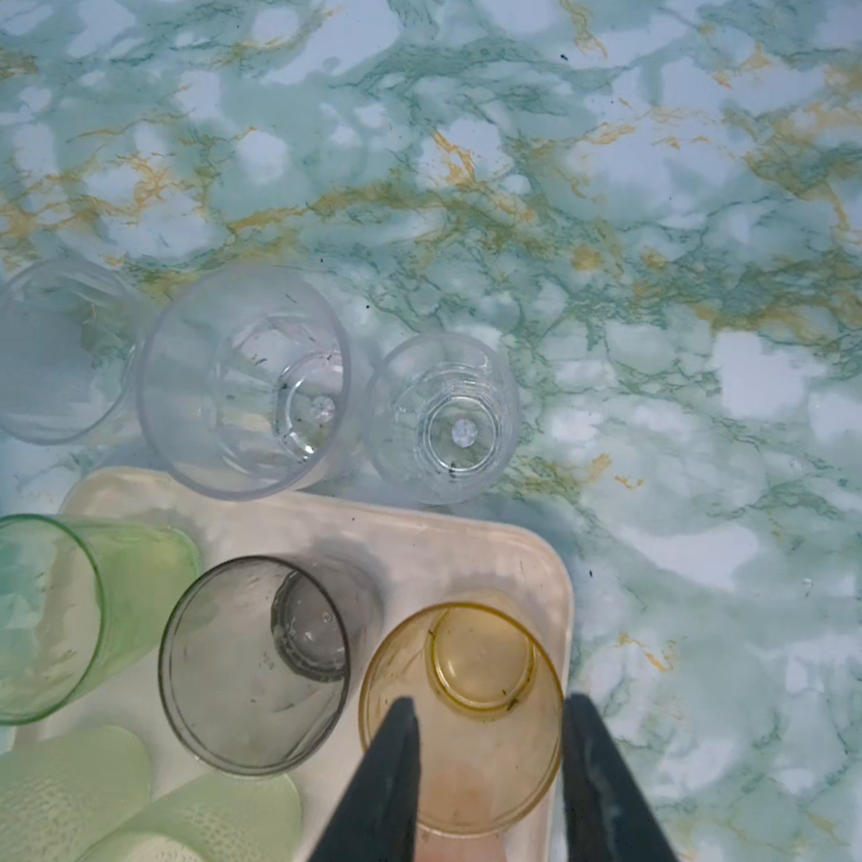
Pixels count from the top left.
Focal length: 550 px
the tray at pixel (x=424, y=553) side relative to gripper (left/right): left
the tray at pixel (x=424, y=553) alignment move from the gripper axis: 2.9 centimetres left, 9.8 centimetres down
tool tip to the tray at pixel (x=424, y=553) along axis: 15.7 centimetres
